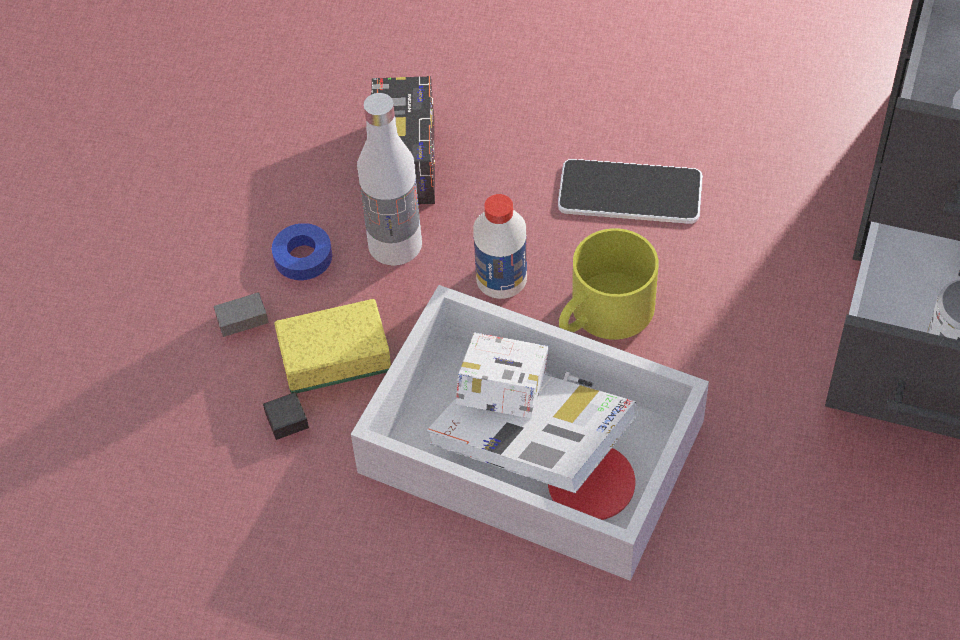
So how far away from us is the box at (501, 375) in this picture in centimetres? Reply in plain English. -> The z-distance from the camera to the box at (501, 375) is 174 cm.
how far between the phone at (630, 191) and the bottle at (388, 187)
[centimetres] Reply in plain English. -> The estimated distance from the bottle at (388, 187) to the phone at (630, 191) is 30 cm.
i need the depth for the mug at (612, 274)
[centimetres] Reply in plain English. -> The mug at (612, 274) has a depth from the camera of 192 cm.
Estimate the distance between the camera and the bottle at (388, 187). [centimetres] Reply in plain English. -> The bottle at (388, 187) is at a depth of 183 cm.
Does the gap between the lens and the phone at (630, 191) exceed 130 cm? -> yes
